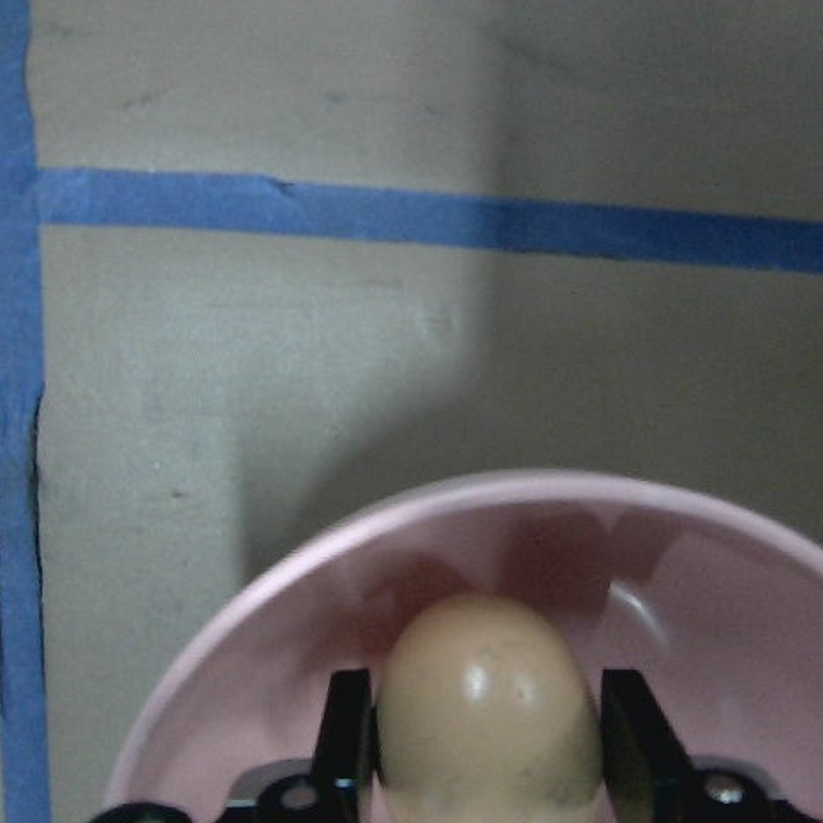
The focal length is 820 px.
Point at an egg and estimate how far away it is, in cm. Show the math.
Position in the image: (489, 730)
Endpoints: (378, 719), (596, 719)
Apparent size = 596 − 378 = 218 px
Real size ≈ 3.8 cm
Distance = focal length × real size / apparent size = 820 × 3.8 / 218 = 14.3 cm
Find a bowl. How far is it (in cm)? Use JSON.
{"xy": [781, 668], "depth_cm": 15.0}
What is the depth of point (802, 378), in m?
0.165
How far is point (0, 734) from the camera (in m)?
0.174
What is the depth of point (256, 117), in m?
0.151
